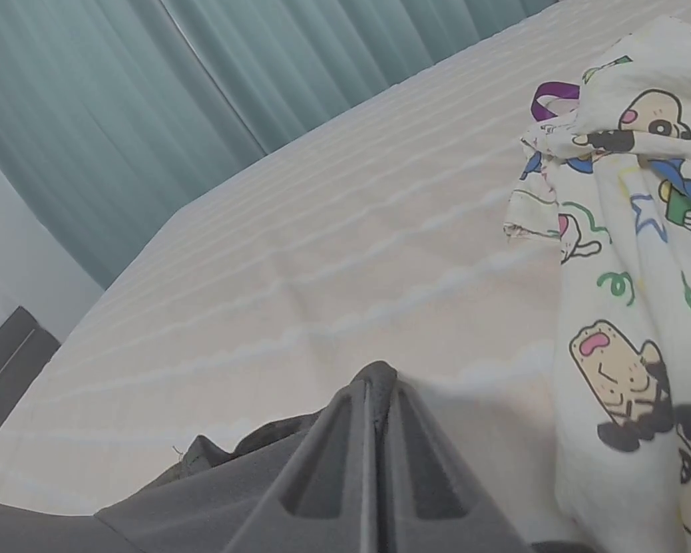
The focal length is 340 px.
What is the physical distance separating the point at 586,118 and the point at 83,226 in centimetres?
256.6

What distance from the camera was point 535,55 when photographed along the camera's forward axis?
45.3cm

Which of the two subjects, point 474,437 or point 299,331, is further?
point 299,331

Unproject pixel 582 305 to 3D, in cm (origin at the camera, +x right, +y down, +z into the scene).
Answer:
(10.9, 1.7, 14.1)

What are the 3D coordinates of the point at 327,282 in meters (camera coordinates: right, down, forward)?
(-0.016, 0.006, 0.316)

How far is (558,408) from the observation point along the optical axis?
0.127 meters

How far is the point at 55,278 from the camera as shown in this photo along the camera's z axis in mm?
1913

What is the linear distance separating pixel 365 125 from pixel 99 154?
167.0 centimetres

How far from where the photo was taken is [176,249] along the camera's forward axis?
2.634 feet

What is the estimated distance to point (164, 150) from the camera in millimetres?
1530

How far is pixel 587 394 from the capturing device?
11.8 centimetres

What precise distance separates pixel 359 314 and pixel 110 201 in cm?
212.5

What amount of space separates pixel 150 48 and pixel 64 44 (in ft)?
1.644

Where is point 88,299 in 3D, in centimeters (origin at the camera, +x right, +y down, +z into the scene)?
(-184.0, 23.6, 219.5)

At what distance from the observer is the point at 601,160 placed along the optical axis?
0.452 ft

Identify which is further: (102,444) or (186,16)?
(186,16)

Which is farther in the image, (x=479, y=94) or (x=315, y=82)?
(x=315, y=82)

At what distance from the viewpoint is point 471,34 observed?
3.482 feet

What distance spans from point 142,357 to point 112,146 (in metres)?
1.654

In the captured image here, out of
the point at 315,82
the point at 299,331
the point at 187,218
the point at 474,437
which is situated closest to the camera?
the point at 474,437

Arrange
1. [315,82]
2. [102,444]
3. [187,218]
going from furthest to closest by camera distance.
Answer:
[315,82] → [187,218] → [102,444]

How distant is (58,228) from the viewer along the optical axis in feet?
6.162

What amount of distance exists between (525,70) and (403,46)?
897 mm
